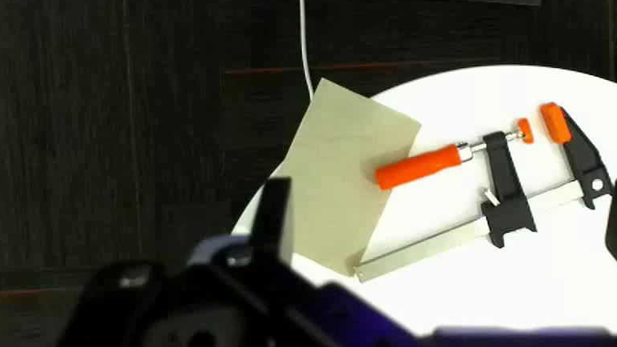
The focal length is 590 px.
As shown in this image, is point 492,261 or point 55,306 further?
point 55,306

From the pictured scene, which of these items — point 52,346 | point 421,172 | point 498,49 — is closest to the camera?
point 421,172

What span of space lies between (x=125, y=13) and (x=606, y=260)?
1.06 metres

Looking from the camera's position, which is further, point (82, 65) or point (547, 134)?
point (82, 65)

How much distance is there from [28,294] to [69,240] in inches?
6.02

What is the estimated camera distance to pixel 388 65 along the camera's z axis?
4.139 feet

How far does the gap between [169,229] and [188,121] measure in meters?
0.24

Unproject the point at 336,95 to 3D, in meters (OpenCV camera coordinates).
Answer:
(0.027, -0.074, 0.549)

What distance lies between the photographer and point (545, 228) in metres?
0.56

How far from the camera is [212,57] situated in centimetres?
127.0

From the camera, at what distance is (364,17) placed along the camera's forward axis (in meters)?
1.25

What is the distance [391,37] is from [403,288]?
0.80m

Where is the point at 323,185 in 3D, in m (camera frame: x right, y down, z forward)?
(0.015, 0.011, 0.562)

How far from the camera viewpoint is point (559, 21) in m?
1.24

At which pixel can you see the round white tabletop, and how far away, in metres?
(566, 267), 0.568 metres

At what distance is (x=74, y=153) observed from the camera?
1.30 meters

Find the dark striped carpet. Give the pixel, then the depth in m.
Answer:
(46,123), 1.297 m

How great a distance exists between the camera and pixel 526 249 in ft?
1.86

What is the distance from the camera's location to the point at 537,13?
123.9cm
